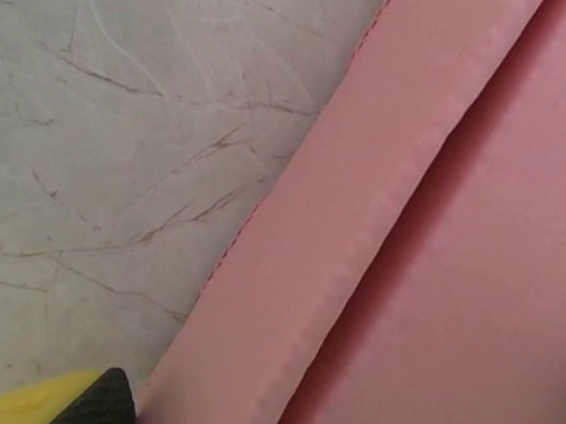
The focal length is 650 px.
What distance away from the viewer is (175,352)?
0.101 m

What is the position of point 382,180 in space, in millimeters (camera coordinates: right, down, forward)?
(11, -3, 71)

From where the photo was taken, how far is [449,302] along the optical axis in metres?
0.074

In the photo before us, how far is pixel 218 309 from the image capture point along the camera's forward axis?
0.306 feet

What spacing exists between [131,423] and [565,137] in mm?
73

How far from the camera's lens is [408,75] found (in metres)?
0.079

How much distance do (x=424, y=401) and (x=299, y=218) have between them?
0.027m

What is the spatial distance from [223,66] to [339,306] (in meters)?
0.047

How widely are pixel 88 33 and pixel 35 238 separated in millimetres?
31

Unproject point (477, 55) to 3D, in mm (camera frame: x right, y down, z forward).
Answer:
(21, -17, 68)

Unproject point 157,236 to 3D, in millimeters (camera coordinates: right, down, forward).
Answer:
(-19, 4, 106)

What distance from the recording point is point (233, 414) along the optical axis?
7.4 cm

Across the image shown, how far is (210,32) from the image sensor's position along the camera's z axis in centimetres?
10.0

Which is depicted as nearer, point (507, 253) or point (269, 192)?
point (507, 253)

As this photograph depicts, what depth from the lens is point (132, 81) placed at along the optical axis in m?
0.099

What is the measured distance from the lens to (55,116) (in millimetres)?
97

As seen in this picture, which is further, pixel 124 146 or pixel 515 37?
pixel 124 146

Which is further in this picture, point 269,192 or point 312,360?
point 269,192

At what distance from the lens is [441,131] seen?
70 mm

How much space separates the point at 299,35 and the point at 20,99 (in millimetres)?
42

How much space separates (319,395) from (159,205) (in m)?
0.045
